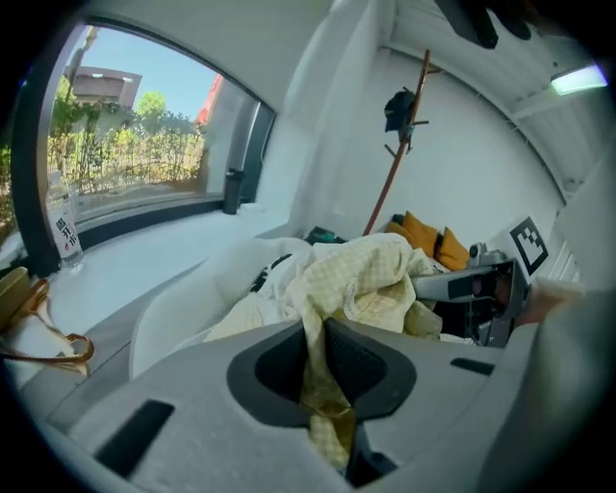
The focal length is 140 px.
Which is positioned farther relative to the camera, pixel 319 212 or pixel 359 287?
pixel 319 212

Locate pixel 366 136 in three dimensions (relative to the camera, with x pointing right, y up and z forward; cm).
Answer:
(58.5, 122.0, 132.0)

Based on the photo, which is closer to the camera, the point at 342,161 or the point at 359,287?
the point at 359,287

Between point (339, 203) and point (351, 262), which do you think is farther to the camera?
point (339, 203)

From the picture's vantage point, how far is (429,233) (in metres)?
1.318

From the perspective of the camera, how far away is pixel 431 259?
4.022 ft

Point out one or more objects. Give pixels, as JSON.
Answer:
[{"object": "bottle", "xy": [64, 226]}]

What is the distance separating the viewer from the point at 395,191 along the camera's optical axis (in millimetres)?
1452

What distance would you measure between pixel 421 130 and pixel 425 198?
780 mm

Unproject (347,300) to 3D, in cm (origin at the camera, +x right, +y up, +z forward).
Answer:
(2.7, -4.1, 10.8)

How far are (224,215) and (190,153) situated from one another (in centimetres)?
32.7

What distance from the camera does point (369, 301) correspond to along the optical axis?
0.118m

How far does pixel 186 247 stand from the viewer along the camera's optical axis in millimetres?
346

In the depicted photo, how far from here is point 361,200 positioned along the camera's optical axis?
1.592 m

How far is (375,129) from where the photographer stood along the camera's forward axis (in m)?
1.266

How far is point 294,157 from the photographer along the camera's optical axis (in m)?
0.677

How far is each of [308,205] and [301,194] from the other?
0.779 ft

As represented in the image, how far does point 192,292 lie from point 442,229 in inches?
85.51
